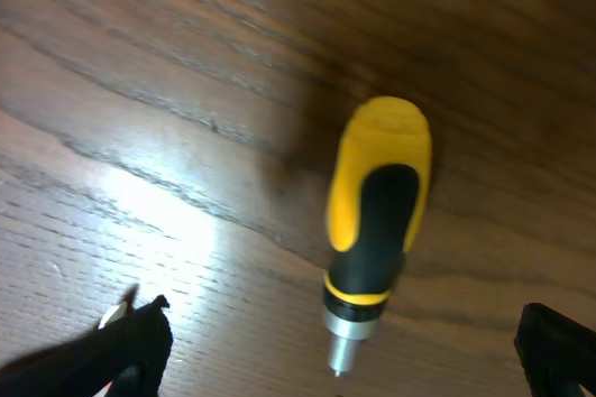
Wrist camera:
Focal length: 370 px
the screwdriver located at column 379, row 185 horizontal offset from tool tip: 1.1 cm right
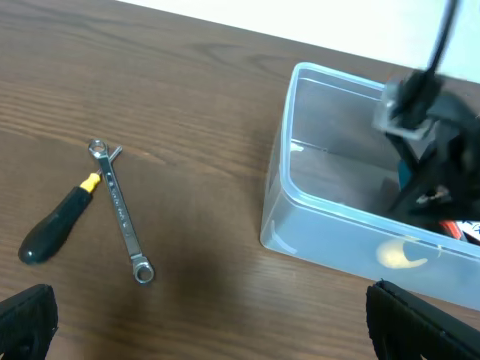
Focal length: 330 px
the wrench located at column 143, row 269 horizontal offset from tool tip: 5.8 cm left
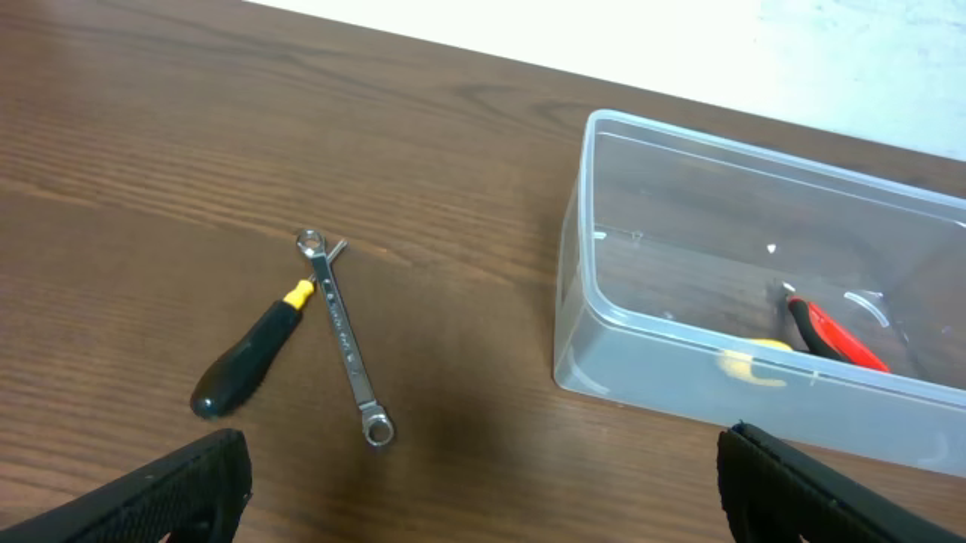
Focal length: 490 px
the screwdriver located at column 230, row 382 horizontal offset from tool tip: 13.9 cm left
